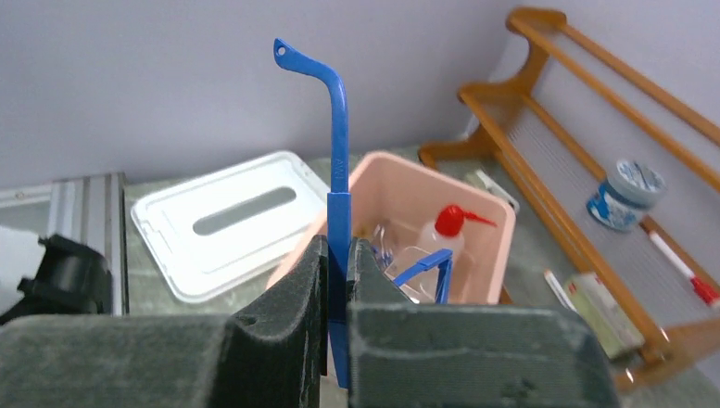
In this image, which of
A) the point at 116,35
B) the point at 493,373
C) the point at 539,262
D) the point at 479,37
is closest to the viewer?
the point at 493,373

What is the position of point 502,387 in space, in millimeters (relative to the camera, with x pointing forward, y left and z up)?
(30, -11, -14)

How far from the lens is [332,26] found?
0.623 m

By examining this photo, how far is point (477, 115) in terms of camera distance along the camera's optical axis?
662mm

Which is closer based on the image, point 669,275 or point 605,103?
point 669,275

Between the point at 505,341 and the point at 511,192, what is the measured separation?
0.801 metres

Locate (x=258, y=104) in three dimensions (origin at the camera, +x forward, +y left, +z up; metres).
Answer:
(0.667, 0.168, 0.166)

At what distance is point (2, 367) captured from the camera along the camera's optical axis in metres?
0.032

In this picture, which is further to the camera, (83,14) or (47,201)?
(47,201)

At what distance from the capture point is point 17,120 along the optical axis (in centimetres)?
53.6

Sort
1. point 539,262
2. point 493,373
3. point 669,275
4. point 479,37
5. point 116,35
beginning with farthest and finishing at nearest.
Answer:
point 479,37 → point 539,262 → point 116,35 → point 669,275 → point 493,373

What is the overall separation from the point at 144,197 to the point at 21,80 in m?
0.208

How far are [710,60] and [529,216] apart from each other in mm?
338

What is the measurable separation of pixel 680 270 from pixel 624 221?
81 mm

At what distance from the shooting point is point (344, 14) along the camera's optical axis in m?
0.618

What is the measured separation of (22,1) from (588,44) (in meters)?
0.749

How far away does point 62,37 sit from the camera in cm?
49.0

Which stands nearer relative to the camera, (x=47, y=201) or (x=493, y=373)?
(x=493, y=373)

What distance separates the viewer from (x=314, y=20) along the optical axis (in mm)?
606

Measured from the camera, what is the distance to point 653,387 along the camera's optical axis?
1.761 feet

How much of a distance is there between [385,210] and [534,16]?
0.393m

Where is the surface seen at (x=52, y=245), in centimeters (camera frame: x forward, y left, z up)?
(35.9, 27.7, -3.7)

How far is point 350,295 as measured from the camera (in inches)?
3.70
